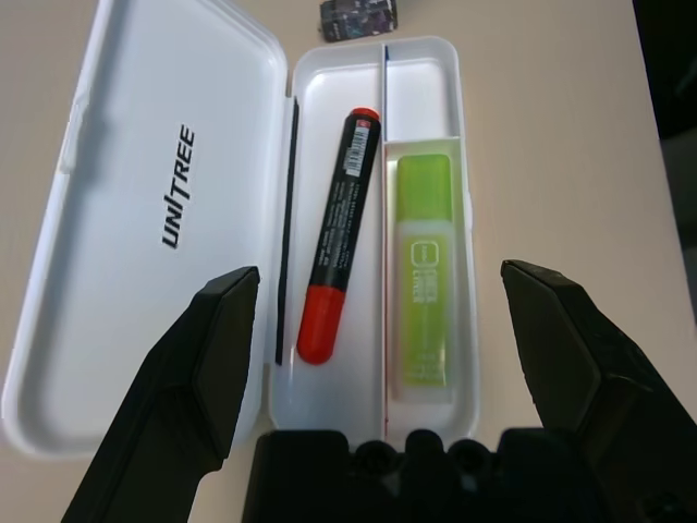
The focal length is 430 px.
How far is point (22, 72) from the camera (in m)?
0.27
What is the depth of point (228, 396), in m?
0.10
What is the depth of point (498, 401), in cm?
17.5
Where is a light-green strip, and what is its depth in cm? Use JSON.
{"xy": [425, 274], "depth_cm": 18.5}
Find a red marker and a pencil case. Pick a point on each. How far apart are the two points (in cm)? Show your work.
Red marker: at (335, 239), depth ≈ 19.2 cm
Pencil case: at (164, 218), depth ≈ 16.5 cm
Gap in the image plane ≈ 6.5 cm
Depth gap = 19.2 - 16.5 = 2.7 cm
Straight-line distance = sqrt(gap in the image plane^2 + depth gap^2) = sqrt(6.5^2 + 2.7^2) = 7.0 cm
